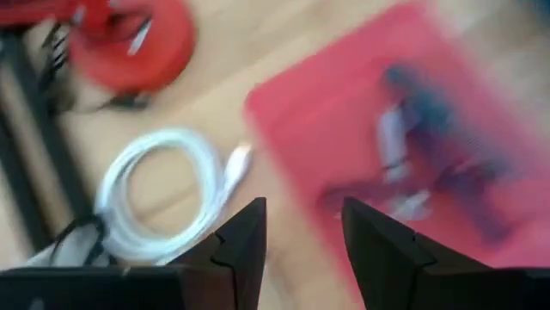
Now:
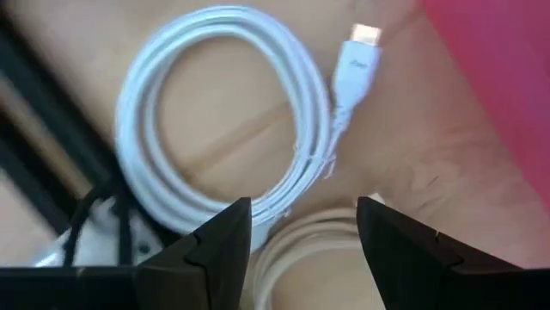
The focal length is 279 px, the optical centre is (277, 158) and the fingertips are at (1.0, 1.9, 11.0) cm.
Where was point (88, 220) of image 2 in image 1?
[68, 238]
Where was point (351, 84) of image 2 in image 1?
[233, 173]
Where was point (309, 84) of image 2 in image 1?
[212, 172]
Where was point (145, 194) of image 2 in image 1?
[113, 227]
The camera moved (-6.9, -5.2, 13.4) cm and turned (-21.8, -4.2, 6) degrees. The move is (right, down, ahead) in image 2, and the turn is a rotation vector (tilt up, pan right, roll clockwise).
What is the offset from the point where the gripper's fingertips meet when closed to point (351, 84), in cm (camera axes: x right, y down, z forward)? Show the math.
In image 1: (233, 173)
Lens distortion: small
With the camera's turn undone = (233, 173) rotated by (21.8, 4.2, -6) degrees = (248, 68)
Disparity in x = 248 - 351 = -103 px
Pixels from centre = 248 - 277 = -29 px
Depth = (focal length · move right - pixels from centre · move ahead) / disparity = (279 · (-6.9) - (-29) · 13.4) / (-103) = (-1925.1 - (-388.6)) / (-103) = -1536.5 / (-103) = 14.9 cm
Right of the camera = (x - centre x) · depth / focal length = (351 - 277) · 14.9 / 279 = 4.0 cm
Down from the camera = (y - centre y) · depth / focal length = (84 - 158) · 14.9 / 279 = -4.0 cm
From the fingertips = (right, down, depth) - fingertips = (4.0, -4.0, 14.9) - (1.0, 1.9, 11.0) = (3.0, -5.9, 3.9) cm
Between the fingers? no
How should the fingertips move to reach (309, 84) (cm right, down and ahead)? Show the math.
In image 1: (212, 172)
Lens distortion: small
With the camera's turn undone = (212, 172) rotated by (21.8, 4.2, -6) degrees = (227, 69)
Disparity in x = 227 - 309 = -82 px
Pixels from centre = 227 - 277 = -50 px
Depth = (focal length · move right - pixels from centre · move ahead) / disparity = (279 · (-6.9) - (-50) · 13.4) / (-82) = (-1925.1 - (-670)) / (-82) = -1255.1 / (-82) = 15.3 cm
Right of the camera = (x - centre x) · depth / focal length = (309 - 277) · 15.3 / 279 = 1.8 cm
Down from the camera = (y - centre y) · depth / focal length = (84 - 158) · 15.3 / 279 = -4.1 cm
From the fingertips = (right, down, depth) - fingertips = (1.8, -4.1, 15.3) - (1.0, 1.9, 11.0) = (0.8, -6.0, 4.3) cm
Between the fingers? no
